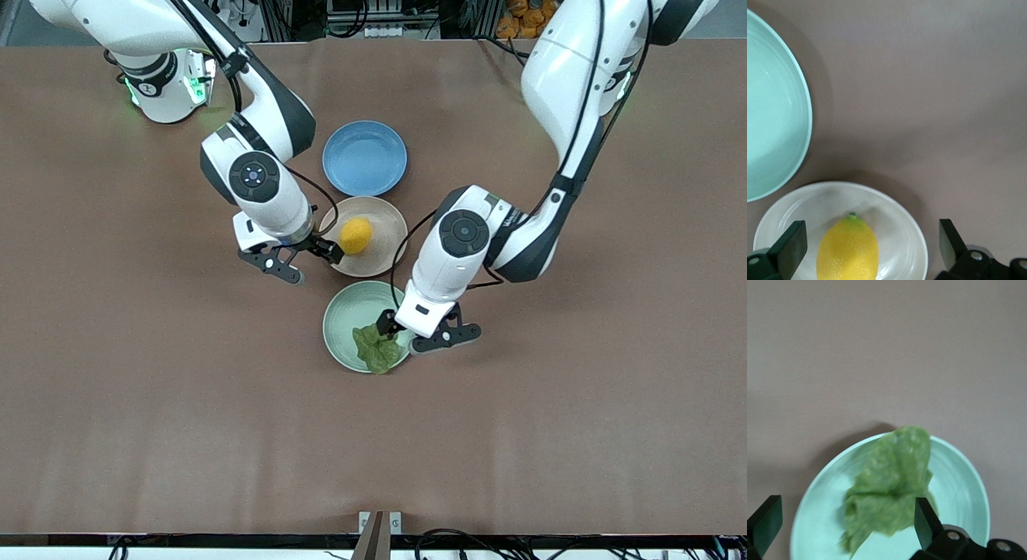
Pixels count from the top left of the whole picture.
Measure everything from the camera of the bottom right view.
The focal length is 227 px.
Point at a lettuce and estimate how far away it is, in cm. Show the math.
Position in the image: (894, 478)
Opposite edges: (866, 456), (904, 529)
Span in pixels = √((904 − 866)² + (529 − 456)²) = 82 px
Physical span ≈ 7.4 cm
Distance from the camera = focal length × physical span / span in pixels = 227 × 7.4 / 82 = 20.5 cm
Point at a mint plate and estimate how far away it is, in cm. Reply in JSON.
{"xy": [960, 478], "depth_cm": 21.9}
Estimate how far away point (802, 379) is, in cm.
21.1
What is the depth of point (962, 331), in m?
0.24
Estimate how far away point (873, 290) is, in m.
0.22
